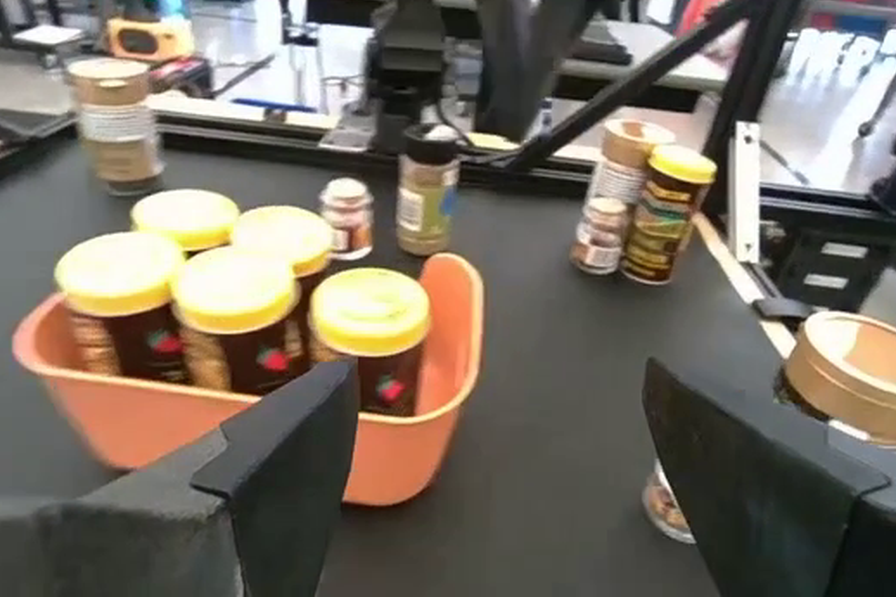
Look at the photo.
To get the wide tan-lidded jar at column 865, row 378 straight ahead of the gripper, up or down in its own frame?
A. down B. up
A
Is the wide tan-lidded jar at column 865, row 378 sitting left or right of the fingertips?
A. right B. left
A
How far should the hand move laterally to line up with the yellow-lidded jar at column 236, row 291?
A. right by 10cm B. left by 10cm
B
